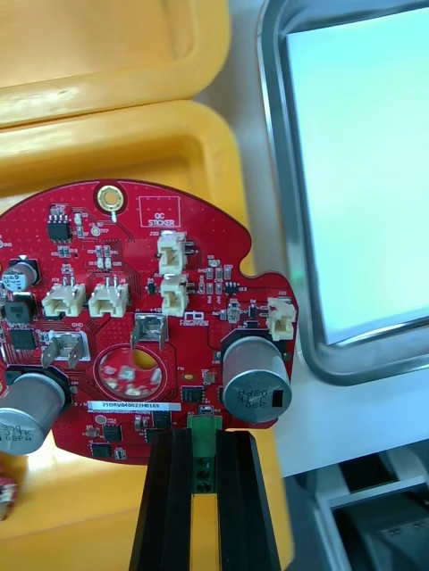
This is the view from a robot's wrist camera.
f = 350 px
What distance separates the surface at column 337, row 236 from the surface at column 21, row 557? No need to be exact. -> Roughly 34 cm.
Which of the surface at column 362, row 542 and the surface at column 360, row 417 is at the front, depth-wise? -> The surface at column 360, row 417, by the look of it.
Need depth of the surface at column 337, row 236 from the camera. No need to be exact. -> 25 cm, roughly.
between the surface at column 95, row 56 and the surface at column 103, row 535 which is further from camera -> Farther: the surface at column 103, row 535
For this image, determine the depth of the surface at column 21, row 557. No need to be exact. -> Its depth is about 27 cm.
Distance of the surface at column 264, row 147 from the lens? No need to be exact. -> It's roughly 23 cm from the lens.
